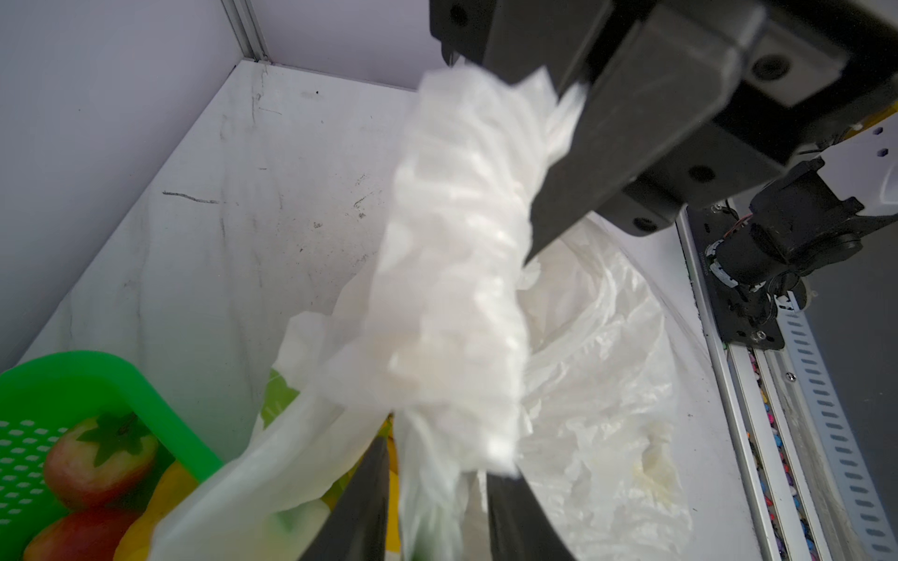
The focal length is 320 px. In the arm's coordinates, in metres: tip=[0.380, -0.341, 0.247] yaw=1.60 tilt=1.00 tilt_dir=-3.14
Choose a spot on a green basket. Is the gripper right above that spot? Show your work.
Green basket: pixel (73, 394)
Spot straight below the gripper: (429, 469)
Gap right in the image ≈ -0.257 m
Gap up in the image ≈ 0.046 m
Image right, in the arm's axes = (cos(yaw), sin(yaw)) = (cos(1.60), sin(1.60)) = (-0.029, 1.000)
Image up, in the arm's axes = (-sin(yaw), cos(yaw)) = (-1.000, -0.029)
Move = gap right × image right + gap up × image up = -0.257 × (-0.029, 1.000) + 0.046 × (-1.000, -0.029) = (-0.039, -0.258) m
Goal = tip + move = (0.380, -0.341) + (-0.039, -0.258) = (0.341, -0.599) m
Distance to move = √((-0.039)² + (-0.258)²) = 0.261 m
Lined up (within 0.02 m)? 0.261 ≥ 0.02, so no
